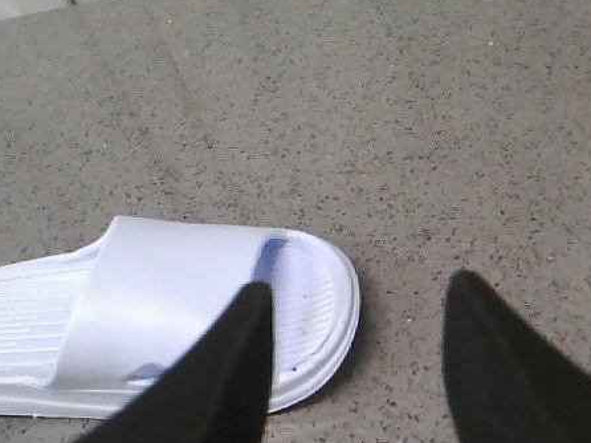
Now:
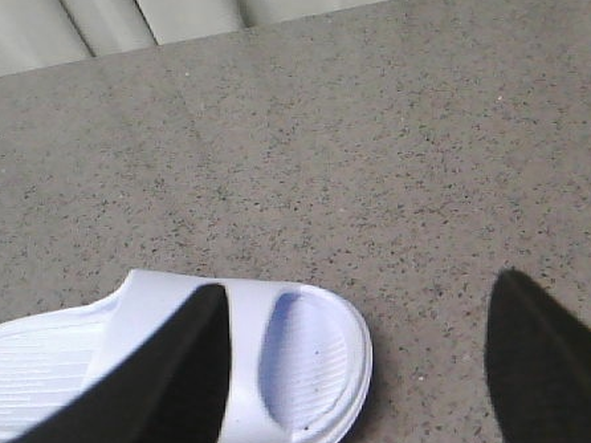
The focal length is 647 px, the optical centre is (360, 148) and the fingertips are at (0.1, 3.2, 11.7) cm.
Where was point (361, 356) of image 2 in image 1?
[349, 300]
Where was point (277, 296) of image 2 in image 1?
[264, 242]
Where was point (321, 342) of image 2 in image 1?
[308, 286]
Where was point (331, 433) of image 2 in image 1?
[319, 373]
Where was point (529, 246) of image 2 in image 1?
[518, 190]
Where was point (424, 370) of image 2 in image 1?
[412, 313]
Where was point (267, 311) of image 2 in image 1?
[253, 256]
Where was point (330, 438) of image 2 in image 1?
[317, 379]
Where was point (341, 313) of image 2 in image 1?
[329, 258]
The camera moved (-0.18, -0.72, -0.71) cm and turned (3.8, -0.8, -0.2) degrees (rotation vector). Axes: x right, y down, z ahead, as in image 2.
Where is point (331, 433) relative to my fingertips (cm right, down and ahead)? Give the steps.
In image 1: (319, 373)
Lens distortion: small, but the point shifts too little to triangulate reliably
Depth ≈ 28.2 cm
Right of the camera = (x - centre x) * depth / focal length = (331 - 360) * 28.2 / 647 = -1.3 cm
Down from the camera = (y - centre y) * depth / focal length = (433 - 148) * 28.2 / 647 = 12.4 cm
From the fingertips = (right, down, depth) - fingertips = (-1.3, 12.4, 28.2) - (0.1, 3.2, 11.7) = (-1.4, 9.2, 16.5) cm
Between the fingers? no
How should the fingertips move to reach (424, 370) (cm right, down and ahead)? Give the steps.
In image 1: (412, 313)
Lens distortion: small
Corrected for the turn = (412, 313) rotated by (-3.8, 0.8, 0.2) degrees = (422, 360)
Disparity in y = 360 - 370 = -10 px
Pixels from centre = 360 - 148 = 212 px
Depth = (focal length * move down - pixels from centre * move ahead) / disparity = (647 * (-0.72) - 212 * (-0.71)) / (-10) = (-465.84 - (-150.52)) / (-10) = -315.32 / (-10) = 31.5 cm
Right of the camera = (x - centre x) * depth / focal length = (424 - 360) * 31.5 / 647 = 3.1 cm
Down from the camera = (y - centre y) * depth / focal length = (370 - 148) * 31.5 / 647 = 10.8 cm
From the fingertips = (right, down, depth) - fingertips = (3.1, 10.8, 31.5) - (0.1, 3.2, 11.7) = (3.0, 7.6, 19.8) cm
Between the fingers? no
